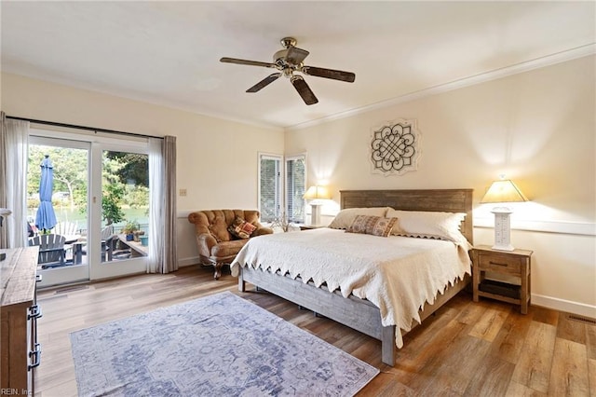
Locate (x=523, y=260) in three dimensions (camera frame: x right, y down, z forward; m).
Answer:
(2.37, 0.65, 2.84)

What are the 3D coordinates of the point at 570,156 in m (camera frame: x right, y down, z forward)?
(2.90, -0.45, 2.87)

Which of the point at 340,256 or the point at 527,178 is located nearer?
the point at 340,256

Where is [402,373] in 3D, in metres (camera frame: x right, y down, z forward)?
(0.74, 1.23, 1.91)

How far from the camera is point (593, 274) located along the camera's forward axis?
2779mm

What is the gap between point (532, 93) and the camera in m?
3.10

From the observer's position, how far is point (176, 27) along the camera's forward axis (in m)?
2.44

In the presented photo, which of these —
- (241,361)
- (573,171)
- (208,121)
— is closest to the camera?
(241,361)

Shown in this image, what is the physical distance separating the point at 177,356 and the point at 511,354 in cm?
261

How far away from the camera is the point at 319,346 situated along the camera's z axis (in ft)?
7.29

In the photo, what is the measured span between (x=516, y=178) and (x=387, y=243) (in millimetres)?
1795

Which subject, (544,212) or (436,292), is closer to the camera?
(436,292)

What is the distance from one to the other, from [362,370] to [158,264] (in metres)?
3.59

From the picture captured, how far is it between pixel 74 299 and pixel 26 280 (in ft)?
8.02

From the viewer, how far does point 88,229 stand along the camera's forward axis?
3.83 meters

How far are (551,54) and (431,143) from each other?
1491mm

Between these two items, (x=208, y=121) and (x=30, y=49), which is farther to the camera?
(x=208, y=121)

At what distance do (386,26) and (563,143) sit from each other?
2.32m

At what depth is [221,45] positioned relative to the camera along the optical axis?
272cm

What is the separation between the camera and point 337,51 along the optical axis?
286 centimetres

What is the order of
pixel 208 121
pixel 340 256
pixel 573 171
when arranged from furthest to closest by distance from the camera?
pixel 208 121 → pixel 573 171 → pixel 340 256

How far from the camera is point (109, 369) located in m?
1.92

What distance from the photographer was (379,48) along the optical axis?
9.16 ft
